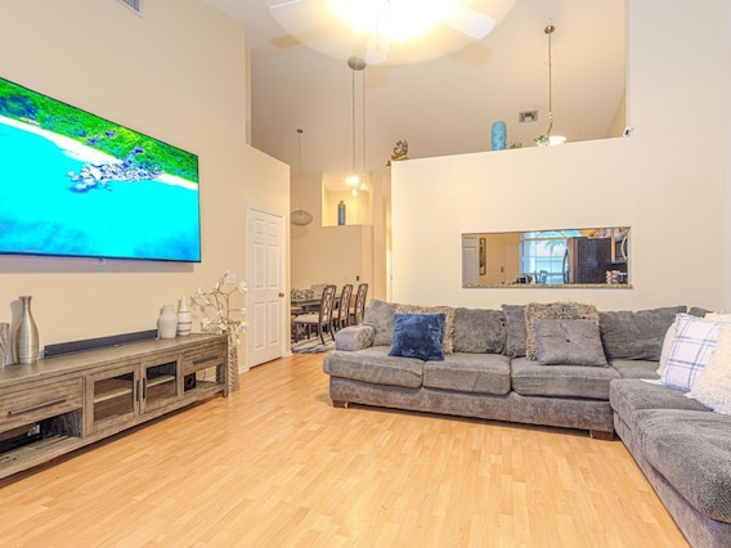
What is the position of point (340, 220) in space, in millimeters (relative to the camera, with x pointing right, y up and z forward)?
(-586, 1224, 9578)

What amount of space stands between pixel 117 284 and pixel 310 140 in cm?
558

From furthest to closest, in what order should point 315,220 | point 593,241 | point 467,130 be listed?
point 315,220 > point 467,130 > point 593,241

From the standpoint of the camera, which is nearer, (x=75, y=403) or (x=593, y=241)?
(x=75, y=403)

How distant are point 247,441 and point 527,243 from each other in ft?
10.2

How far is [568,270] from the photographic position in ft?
13.3

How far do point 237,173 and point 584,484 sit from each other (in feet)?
13.9

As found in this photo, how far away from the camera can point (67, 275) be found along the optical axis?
2854 mm

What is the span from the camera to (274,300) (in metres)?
5.48

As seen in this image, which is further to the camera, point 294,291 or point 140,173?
point 294,291

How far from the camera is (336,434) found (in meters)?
2.94

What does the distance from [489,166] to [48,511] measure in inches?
166

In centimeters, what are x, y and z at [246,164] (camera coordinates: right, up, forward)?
(-141, 130, 488)

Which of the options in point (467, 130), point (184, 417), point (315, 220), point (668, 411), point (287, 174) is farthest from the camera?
point (315, 220)

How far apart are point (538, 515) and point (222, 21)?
17.0 feet

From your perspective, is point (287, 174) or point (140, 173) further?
point (287, 174)

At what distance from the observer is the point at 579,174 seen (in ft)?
13.0

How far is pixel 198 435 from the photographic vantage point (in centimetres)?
288

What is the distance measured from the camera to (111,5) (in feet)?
10.5

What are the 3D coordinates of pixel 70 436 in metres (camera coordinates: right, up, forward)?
(-1.78, -0.98, 2.45)

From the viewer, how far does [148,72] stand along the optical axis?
3.54 metres

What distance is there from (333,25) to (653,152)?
3474mm

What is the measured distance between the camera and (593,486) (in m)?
2.23
